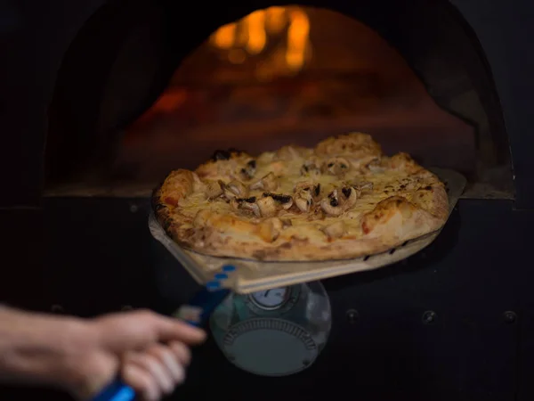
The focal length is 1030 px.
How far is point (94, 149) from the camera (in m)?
1.326
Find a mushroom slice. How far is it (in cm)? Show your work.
Pixel: (339, 200)
Endpoints: (322, 208), (357, 192)
Apparent size = sqrt((357 - 322)^2 + (208 - 192)^2) = 38 px
Real size ≈ 4.0 cm
Depth = focal length * real size / apparent size = 1030 * 4.0 / 38 = 108.4 cm
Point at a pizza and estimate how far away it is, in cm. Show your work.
Pixel: (302, 202)
Endpoints: (155, 208), (446, 194)
Apparent size = sqrt((446 - 155)^2 + (208 - 194)^2) = 291 px
Real size ≈ 30.7 cm
Depth = focal length * real size / apparent size = 1030 * 30.7 / 291 = 108.7 cm
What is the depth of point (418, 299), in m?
1.167
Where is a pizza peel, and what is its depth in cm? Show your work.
Pixel: (298, 270)
Endpoints: (189, 273), (440, 230)
Apparent size = sqrt((440 - 189)^2 + (273 - 230)^2) = 255 px
Real size ≈ 24.2 cm
Depth = focal length * real size / apparent size = 1030 * 24.2 / 255 = 97.7 cm
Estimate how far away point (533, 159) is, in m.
1.134
